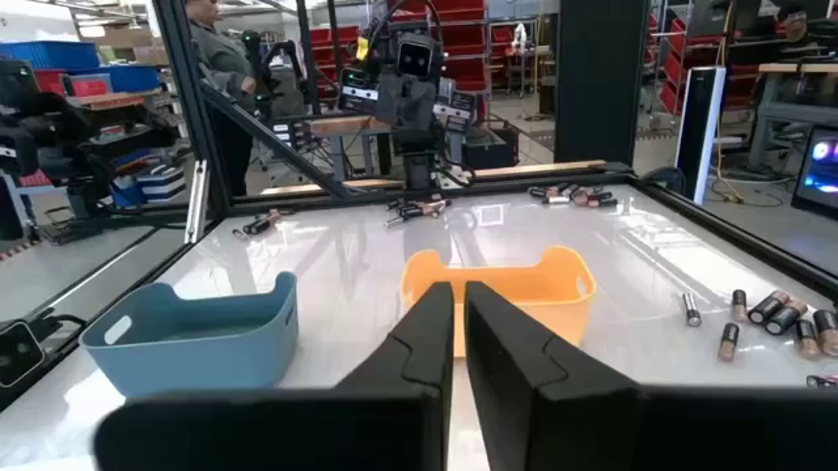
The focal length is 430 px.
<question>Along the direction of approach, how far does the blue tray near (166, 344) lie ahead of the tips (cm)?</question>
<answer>15.5cm</answer>
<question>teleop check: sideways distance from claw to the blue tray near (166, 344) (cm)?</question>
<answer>left 18.8cm</answer>
